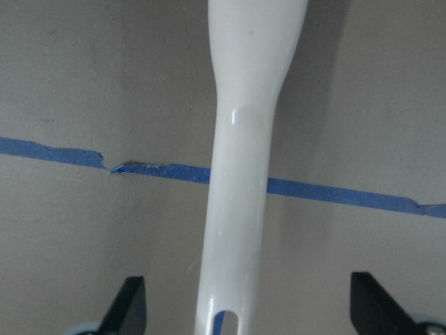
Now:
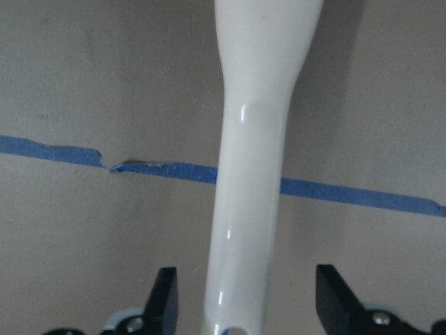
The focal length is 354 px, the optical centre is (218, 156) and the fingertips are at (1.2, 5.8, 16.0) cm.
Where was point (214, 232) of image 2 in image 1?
[207, 231]
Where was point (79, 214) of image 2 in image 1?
[81, 213]
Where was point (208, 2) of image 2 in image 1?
[202, 17]
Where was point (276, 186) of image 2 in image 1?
[263, 186]
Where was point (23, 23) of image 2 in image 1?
[32, 34]
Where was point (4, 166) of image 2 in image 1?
[11, 167]
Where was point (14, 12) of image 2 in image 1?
[23, 25]
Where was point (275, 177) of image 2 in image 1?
[263, 178]
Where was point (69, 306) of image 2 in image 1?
[69, 301]
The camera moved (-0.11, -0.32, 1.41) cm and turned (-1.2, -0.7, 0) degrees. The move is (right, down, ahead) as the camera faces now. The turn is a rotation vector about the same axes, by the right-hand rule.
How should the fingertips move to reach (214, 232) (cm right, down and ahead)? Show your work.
Match in image 1: (207, 231)
Lens distortion: small
Without the rotation = (207, 231) rotated by (1.2, 0.7, 0) degrees = (211, 223)
Shift in y = 223 − 232 = -9 px, too small to triangulate
Depth by eye ≈ 14.2 cm
Right of the camera = (x − centre x) × depth / focal length = (214 − 218) × 14.2 / 354 = -0.2 cm
Down from the camera = (y − centre y) × depth / focal length = (232 − 156) × 14.2 / 354 = 3.0 cm
Offset = (right, down, depth) − fingertips = (-0.2, 3.0, 14.2) − (1.2, 5.8, 16.0) = (-1.4, -2.8, -1.8) cm
Between the fingers? no
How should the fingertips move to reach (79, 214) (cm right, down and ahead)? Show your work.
Match in image 1: (81, 213)
Lens distortion: small
Without the rotation = (81, 213) rotated by (1.2, 0.7, 0) degrees = (86, 205)
Shift in y = 205 − 214 = -9 px, too small to triangulate
Depth by eye ≈ 20.1 cm
Right of the camera = (x − centre x) × depth / focal length = (79 − 218) × 20.1 / 354 = -7.9 cm
Down from the camera = (y − centre y) × depth / focal length = (214 − 156) × 20.1 / 354 = 3.3 cm
Offset = (right, down, depth) − fingertips = (-7.9, 3.3, 20.1) − (1.2, 5.8, 16.0) = (-9.1, -2.5, 4.1) cm
Between the fingers? no
